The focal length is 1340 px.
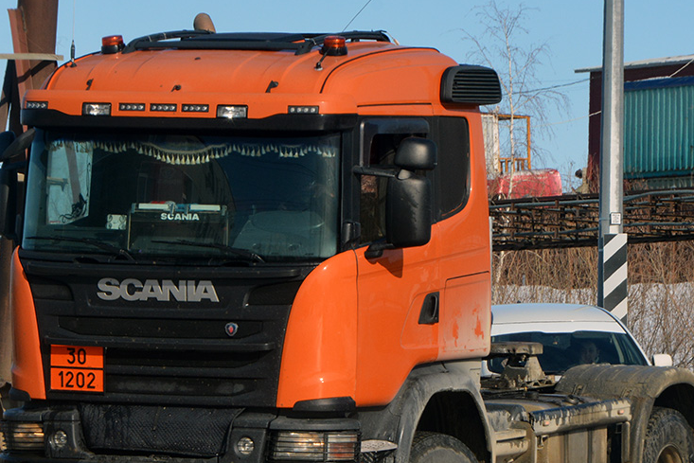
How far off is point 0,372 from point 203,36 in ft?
18.6

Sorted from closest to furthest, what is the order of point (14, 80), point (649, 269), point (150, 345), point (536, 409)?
point (150, 345), point (536, 409), point (14, 80), point (649, 269)

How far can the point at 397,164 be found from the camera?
7216 mm

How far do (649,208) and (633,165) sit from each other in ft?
53.1

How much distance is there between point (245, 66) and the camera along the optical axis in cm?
742

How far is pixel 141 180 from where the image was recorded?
721cm

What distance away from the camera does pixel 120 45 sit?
8.01 m

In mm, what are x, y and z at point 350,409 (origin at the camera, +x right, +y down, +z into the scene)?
(20, 920, 6903)

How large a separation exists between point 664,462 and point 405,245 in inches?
158

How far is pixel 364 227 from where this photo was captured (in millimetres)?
7150

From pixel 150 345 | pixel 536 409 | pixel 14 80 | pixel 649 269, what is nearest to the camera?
pixel 150 345

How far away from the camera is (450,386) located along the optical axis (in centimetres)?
762

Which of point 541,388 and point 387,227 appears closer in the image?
point 387,227

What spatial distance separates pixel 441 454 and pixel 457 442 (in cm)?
25

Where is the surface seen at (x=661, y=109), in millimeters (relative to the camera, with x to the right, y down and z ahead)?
(10523, -4081, 45480)

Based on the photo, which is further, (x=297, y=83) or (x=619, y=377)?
(x=619, y=377)

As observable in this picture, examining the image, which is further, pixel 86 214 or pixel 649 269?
pixel 649 269

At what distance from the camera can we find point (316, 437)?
6775 millimetres

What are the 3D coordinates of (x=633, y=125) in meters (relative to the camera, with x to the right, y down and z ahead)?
(9.76, -3.60, 46.19)

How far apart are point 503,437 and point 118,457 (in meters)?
2.44

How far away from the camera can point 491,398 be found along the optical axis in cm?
927

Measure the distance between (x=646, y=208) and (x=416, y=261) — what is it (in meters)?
24.1

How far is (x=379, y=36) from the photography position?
27.9 feet
